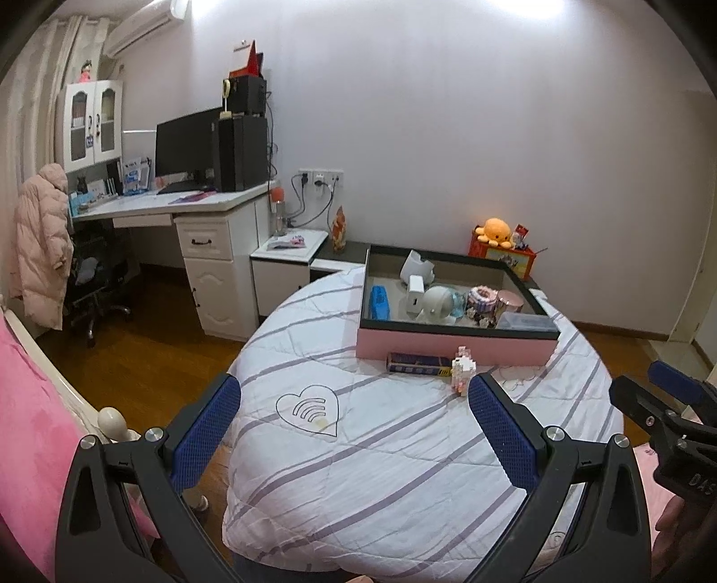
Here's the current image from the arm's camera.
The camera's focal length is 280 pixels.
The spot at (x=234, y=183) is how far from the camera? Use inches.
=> 45 inches
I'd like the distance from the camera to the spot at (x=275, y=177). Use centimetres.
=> 142 centimetres
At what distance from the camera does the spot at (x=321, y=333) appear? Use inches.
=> 15 inches
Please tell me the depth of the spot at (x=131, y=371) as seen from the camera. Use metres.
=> 1.07 metres
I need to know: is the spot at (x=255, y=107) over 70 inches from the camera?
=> no
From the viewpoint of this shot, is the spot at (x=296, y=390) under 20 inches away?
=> yes
